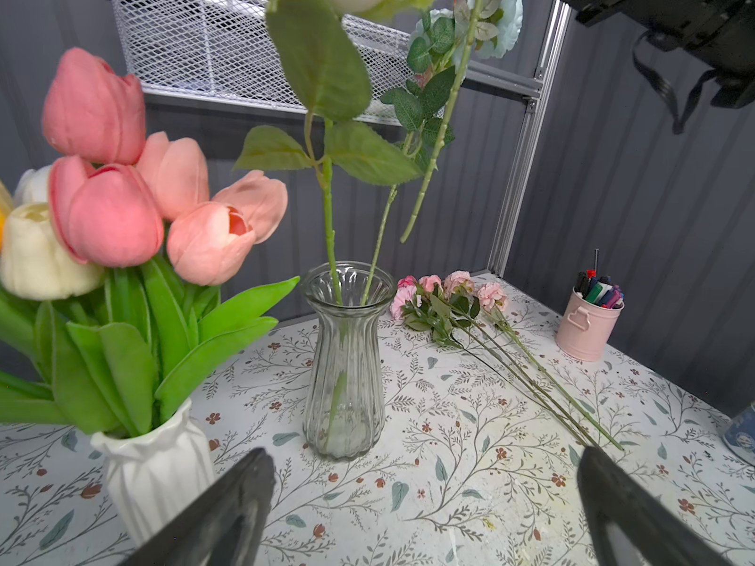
> from the fingertips, is the white vase under 100 millimetres away
no
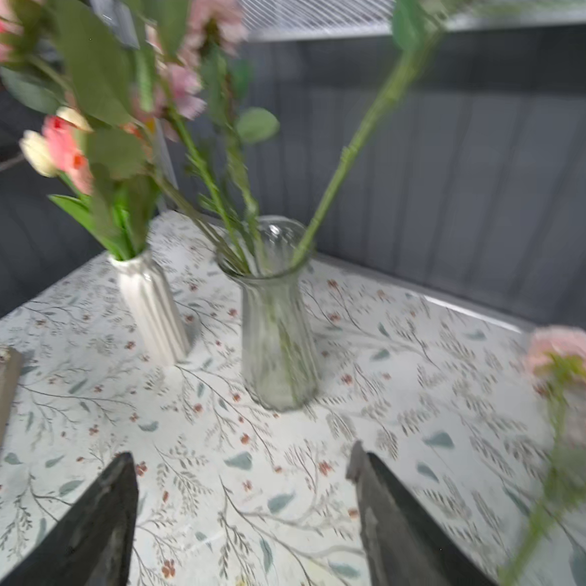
> from the fingertips, is the thin green stem at 412,59 under 580 millimetres away
yes
